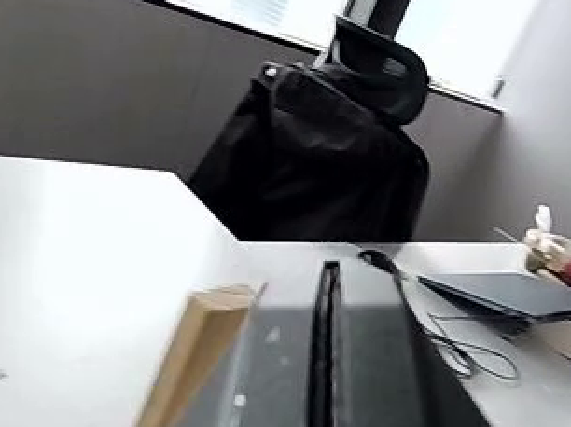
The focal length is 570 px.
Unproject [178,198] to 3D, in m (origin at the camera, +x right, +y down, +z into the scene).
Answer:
(-0.170, -0.023, 0.936)

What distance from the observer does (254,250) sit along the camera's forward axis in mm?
856

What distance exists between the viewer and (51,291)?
62.0 cm

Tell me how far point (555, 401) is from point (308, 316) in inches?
31.11

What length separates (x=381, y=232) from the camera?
1.049 m

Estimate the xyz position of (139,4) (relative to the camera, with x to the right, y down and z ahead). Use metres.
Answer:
(-0.354, -0.512, 1.475)

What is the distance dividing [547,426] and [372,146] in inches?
20.73

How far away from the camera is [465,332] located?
83.9 centimetres

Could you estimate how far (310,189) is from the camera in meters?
1.087

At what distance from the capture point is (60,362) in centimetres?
53.5

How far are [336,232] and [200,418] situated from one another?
97.9cm

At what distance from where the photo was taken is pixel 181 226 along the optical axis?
84.9 centimetres

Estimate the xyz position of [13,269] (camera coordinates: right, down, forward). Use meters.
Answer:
(-0.285, 0.061, 0.638)

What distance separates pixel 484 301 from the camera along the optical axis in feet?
2.844

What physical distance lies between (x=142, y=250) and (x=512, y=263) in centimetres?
83.4

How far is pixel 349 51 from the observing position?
3.758ft
